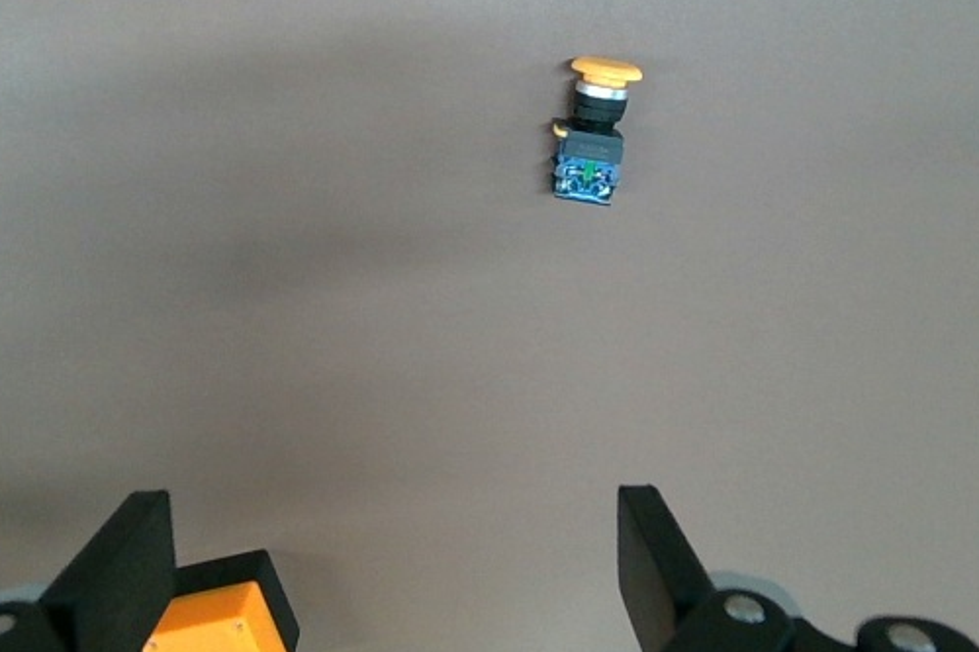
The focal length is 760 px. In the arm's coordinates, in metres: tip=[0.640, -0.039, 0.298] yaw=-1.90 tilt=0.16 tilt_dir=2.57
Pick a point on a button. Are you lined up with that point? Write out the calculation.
Button: at (592, 136)
Going straight down, the gripper lands at: (440, 193)
Error right in the image ~ 0.085 m
Error up in the image ~ 0.038 m
Image right, in the arm's axes = (cos(yaw), sin(yaw)) = (cos(-1.90), sin(-1.90)) = (-0.323, -0.946)
Image up, in the arm's axes = (-sin(yaw), cos(yaw)) = (0.946, -0.323)
Move = error right * image right + error up * image up = 0.085 * (-0.323, -0.946) + 0.038 * (0.946, -0.323) = (0.008, -0.093) m
Target = tip + move = (0.640, -0.039) + (0.008, -0.093) = (0.648, -0.132) m
Distance to move = sqrt(0.008**2 + (-0.093)**2) = 0.093 m
Lined up (within 0.02 m)? 0.093 >= 0.02, so no
